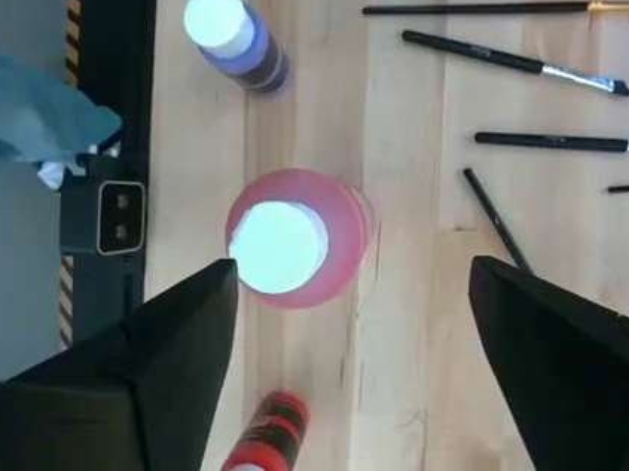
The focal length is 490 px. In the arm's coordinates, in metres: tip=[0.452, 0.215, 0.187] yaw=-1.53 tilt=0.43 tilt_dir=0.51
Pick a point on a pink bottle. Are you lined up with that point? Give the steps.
Pink bottle: at (290, 239)
Where the gripper would land: (402, 240)
Gap right in the image ≈ -0.025 m
Gap up in the image ≈ 0.009 m
Image right, in the arm's axes = (cos(yaw), sin(yaw)) = (cos(-1.53), sin(-1.53)) = (0.041, -0.999)
Image up, in the arm's axes = (-sin(yaw), cos(yaw)) = (0.999, 0.041)
Move = gap right · image right + gap up · image up = -0.025 · (0.041, -0.999) + 0.009 · (0.999, 0.041) = (0.008, 0.025) m
Goal = tip + move = (0.452, 0.215) + (0.008, 0.025) = (0.460, 0.240) m
Distance to move = √(0.008² + 0.025²) = 0.026 m
Lined up (within 0.02 m)? 0.026 ≥ 0.02, so no
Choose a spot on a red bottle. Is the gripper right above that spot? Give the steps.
Red bottle: at (260, 436)
Where the gripper would land: (402, 240)
Gap right in the image ≈ -0.073 m
Gap up in the image ≈ -0.103 m
Image right, in the arm's axes = (cos(yaw), sin(yaw)) = (cos(-1.53), sin(-1.53)) = (0.041, -0.999)
Image up, in the arm's axes = (-sin(yaw), cos(yaw)) = (0.999, 0.041)
Move = gap right · image right + gap up · image up = -0.073 · (0.041, -0.999) + (-0.103) · (0.999, 0.041) = (-0.106, 0.069) m
Goal = tip + move = (0.452, 0.215) + (-0.106, 0.069) = (0.346, 0.284) m
Distance to move = √((-0.106)² + 0.069²) = 0.126 m
Lined up (within 0.02 m)? 0.126 ≥ 0.02, so no
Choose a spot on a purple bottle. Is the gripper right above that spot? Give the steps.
Purple bottle: at (235, 34)
Where the gripper would land: (402, 240)
Gap right in the image ≈ -0.066 m
Gap up in the image ≈ 0.094 m
Image right, in the arm's axes = (cos(yaw), sin(yaw)) = (cos(-1.53), sin(-1.53)) = (0.041, -0.999)
Image up, in the arm's axes = (-sin(yaw), cos(yaw)) = (0.999, 0.041)
Move = gap right · image right + gap up · image up = -0.066 · (0.041, -0.999) + 0.094 · (0.999, 0.041) = (0.091, 0.070) m
Goal = tip + move = (0.452, 0.215) + (0.091, 0.070) = (0.543, 0.285) m
Distance to move = √(0.091² + 0.070²) = 0.115 m
Lined up (within 0.02 m)? 0.115 ≥ 0.02, so no
